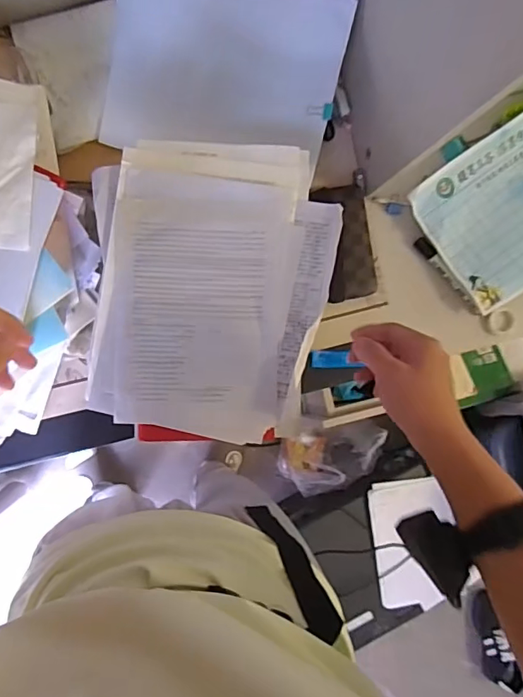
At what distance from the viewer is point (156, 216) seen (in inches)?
23.61

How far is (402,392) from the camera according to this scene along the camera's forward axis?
0.457 m

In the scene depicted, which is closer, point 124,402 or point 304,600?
point 304,600

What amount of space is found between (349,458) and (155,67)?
44.28 inches

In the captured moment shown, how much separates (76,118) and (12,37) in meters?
0.135

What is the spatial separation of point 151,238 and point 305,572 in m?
0.417

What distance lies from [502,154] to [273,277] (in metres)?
0.399

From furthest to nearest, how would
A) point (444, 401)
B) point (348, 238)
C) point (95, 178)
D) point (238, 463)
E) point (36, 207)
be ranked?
point (238, 463) → point (348, 238) → point (95, 178) → point (36, 207) → point (444, 401)

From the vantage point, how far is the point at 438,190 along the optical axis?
765 millimetres

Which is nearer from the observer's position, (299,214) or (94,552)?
(94,552)

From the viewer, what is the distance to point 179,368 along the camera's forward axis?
0.594 m

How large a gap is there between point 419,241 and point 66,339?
51.8 centimetres

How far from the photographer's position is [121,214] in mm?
585

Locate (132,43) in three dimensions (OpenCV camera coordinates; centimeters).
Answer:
(-17.1, -39.1, 64.9)

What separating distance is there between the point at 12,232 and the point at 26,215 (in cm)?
2.6

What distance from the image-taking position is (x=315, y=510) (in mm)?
1235

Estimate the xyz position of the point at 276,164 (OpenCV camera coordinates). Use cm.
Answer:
(1.2, -22.1, 63.2)

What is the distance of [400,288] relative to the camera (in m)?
0.808

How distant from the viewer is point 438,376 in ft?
1.522

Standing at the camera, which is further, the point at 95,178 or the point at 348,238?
the point at 348,238

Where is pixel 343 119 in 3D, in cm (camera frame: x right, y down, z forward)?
(10.4, -31.7, 75.0)

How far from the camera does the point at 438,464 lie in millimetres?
448

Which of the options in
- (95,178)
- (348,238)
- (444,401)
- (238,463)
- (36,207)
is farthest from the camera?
(238,463)
